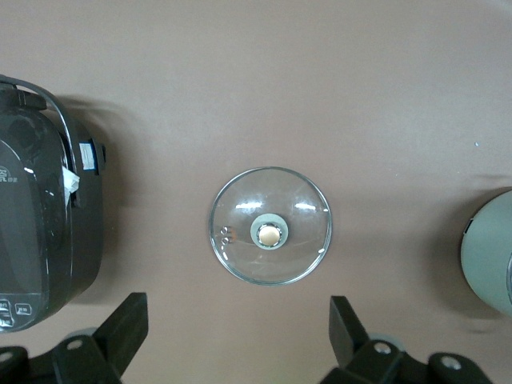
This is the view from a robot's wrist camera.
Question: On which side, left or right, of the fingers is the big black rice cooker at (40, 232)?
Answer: left

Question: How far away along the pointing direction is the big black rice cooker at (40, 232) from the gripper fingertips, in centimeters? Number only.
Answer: 27.2

